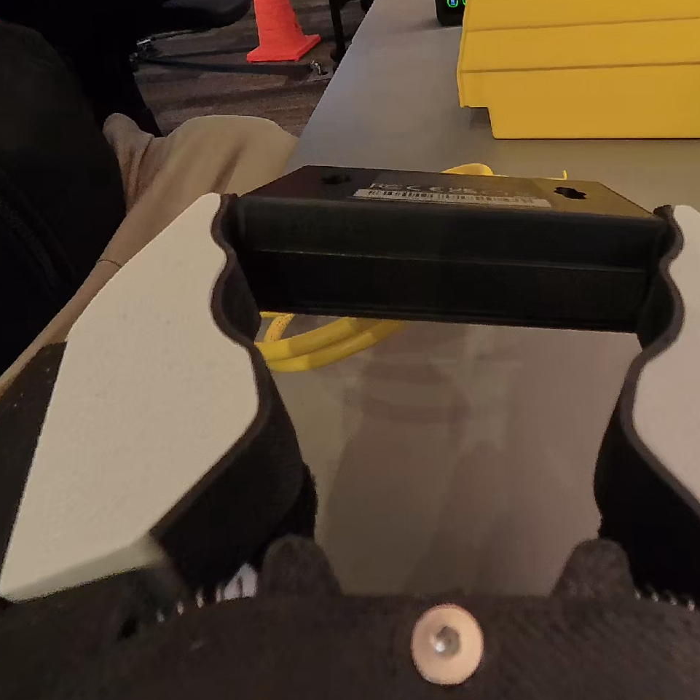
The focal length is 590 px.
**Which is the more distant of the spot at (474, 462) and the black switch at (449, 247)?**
The spot at (474, 462)

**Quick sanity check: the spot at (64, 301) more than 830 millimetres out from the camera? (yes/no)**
No

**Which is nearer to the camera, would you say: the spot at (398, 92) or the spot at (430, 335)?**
The spot at (430, 335)

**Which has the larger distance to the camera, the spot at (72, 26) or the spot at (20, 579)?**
The spot at (72, 26)

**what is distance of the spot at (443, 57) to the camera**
508 millimetres

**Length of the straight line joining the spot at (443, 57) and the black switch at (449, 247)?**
480 millimetres

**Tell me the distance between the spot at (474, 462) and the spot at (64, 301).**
235 millimetres

